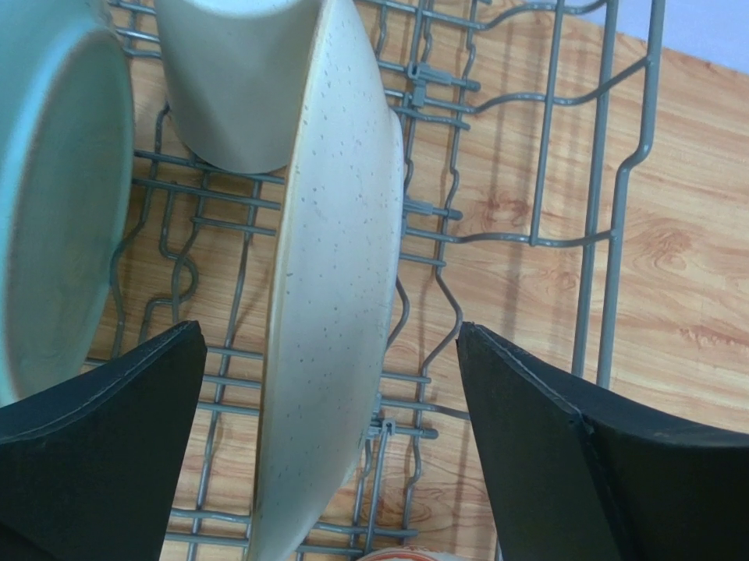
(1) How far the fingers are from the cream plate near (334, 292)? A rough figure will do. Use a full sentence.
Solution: The gap between the jaw tips and the cream plate near (334, 292) is about 43 millimetres.
